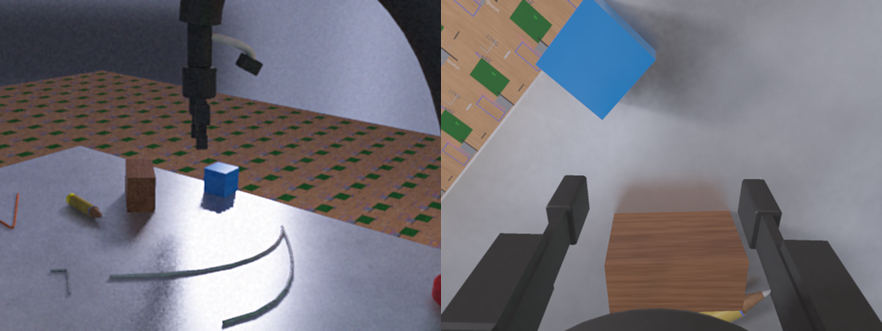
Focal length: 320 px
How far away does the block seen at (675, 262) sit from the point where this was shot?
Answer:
8.4 inches.
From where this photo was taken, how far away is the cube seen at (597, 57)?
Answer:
6.7 inches.
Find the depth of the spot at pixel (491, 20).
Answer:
40.9 inches.
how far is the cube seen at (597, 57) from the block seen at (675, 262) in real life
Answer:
5.3 inches.
